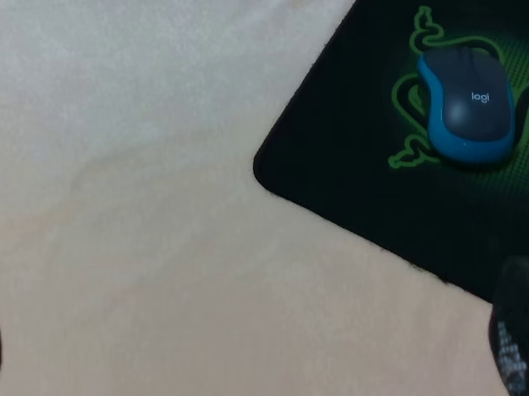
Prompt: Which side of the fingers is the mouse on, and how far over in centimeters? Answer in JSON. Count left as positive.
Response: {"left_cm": -15.3}

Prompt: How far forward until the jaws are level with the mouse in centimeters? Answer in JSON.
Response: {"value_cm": 25.2}

